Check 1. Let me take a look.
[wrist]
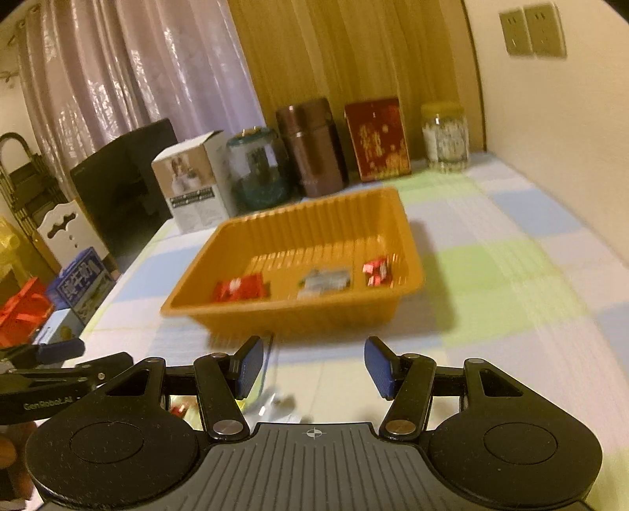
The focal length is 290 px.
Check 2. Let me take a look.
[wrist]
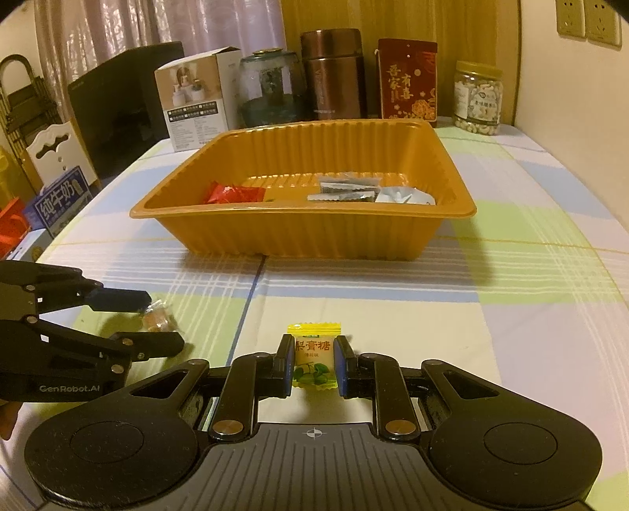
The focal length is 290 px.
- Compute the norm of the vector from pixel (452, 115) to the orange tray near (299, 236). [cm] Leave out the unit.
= 53.6
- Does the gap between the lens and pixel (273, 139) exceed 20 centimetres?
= Yes
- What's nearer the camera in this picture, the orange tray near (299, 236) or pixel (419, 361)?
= pixel (419, 361)
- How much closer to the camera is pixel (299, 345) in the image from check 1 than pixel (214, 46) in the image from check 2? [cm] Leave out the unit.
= 77.4
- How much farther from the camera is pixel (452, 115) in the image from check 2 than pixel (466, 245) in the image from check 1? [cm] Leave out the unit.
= 17.5
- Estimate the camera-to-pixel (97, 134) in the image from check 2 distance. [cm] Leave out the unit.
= 66.6
